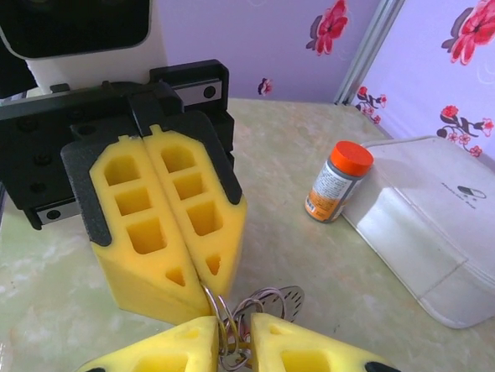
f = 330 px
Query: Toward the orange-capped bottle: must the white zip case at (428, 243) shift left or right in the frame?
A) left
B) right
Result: A)
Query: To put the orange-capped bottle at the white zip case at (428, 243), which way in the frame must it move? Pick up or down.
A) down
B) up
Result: A)
